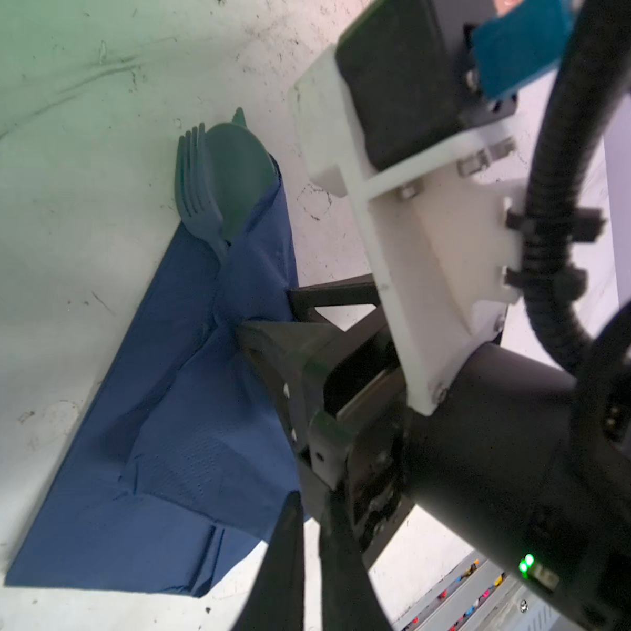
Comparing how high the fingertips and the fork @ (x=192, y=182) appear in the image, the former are lower.
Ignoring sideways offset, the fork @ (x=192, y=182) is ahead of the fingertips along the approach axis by 4.4 in.
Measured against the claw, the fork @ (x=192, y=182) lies left.
